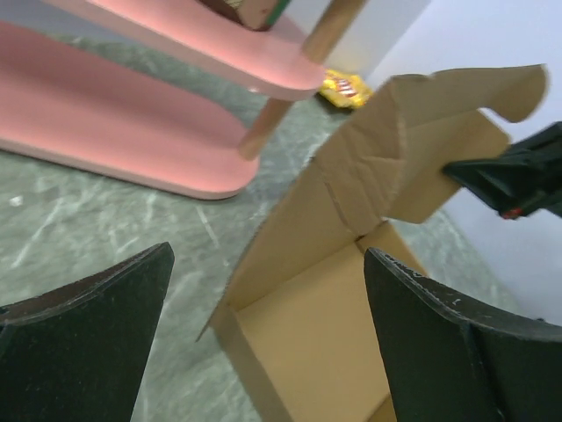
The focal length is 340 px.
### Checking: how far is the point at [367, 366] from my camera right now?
41.3 centimeters

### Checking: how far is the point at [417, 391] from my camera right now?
9.0 centimeters

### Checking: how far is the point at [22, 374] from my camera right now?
6.5 centimeters

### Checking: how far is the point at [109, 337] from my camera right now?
9.7 centimeters

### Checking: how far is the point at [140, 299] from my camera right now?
11.7 centimeters

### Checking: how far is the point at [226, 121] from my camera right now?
50.7 centimeters

